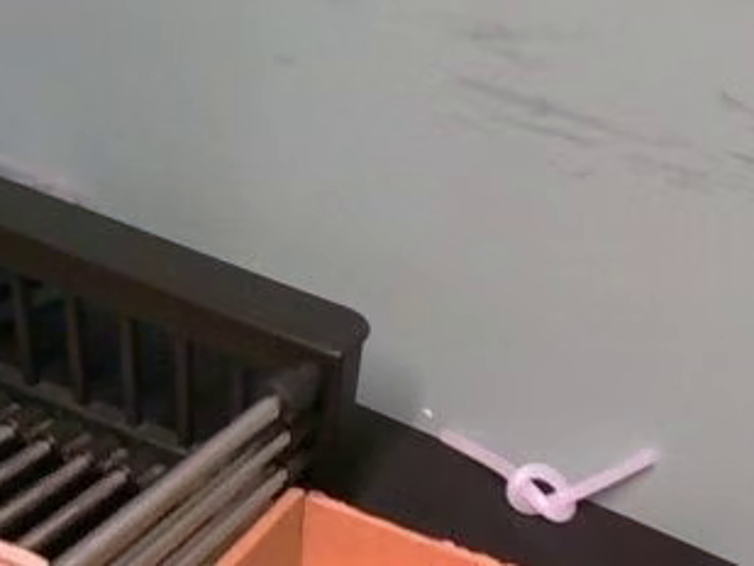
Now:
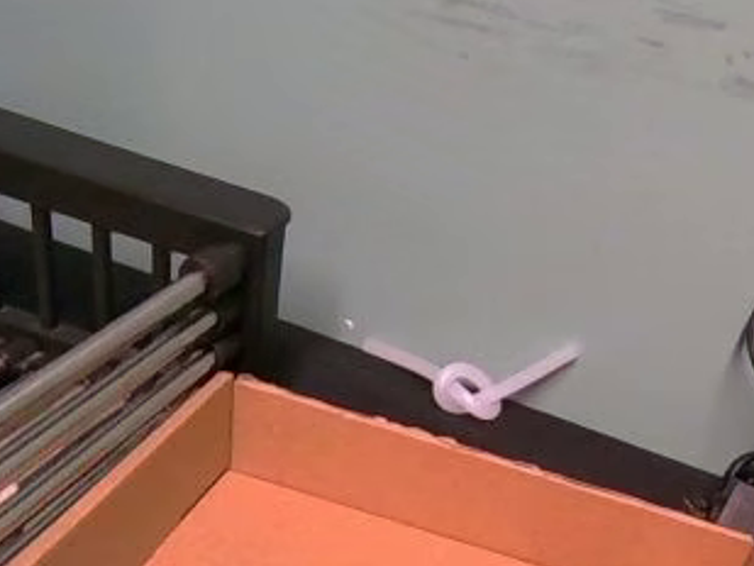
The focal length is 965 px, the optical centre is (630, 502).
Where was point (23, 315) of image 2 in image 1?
[109, 411]
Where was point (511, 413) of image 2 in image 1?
[586, 514]
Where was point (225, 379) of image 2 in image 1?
[296, 496]
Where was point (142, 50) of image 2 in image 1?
[239, 143]
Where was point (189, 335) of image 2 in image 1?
[263, 456]
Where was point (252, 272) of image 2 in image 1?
[327, 391]
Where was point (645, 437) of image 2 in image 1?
[721, 546]
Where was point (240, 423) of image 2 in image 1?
[309, 537]
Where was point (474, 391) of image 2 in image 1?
[549, 492]
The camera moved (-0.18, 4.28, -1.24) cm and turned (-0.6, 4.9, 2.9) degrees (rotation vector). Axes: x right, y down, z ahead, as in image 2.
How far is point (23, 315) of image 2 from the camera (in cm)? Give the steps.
In image 1: (109, 411)
Lens distortion: too large to triangulate
Depth ~ 35.9 cm
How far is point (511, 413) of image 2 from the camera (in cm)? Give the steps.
In image 1: (586, 514)
Lens distortion: small
Corrected for the turn = (586, 514) rotated by (0.6, -4.9, -2.9) degrees = (503, 508)
Disparity in y = 508 - 413 = 95 px
Pixels from centre = 508 - 502 = 6 px
Depth = (focal length * move down - pixels from centre * move ahead) / disparity = (965 * 4.28 - 6 * (-1.24)) / 95 = (4130.2 - (-7.44)) / 95 = 4137.64 / 95 = 43.6 cm
